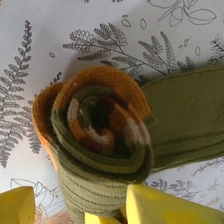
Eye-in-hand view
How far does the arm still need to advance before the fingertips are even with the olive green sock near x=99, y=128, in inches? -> Approximately 1in.
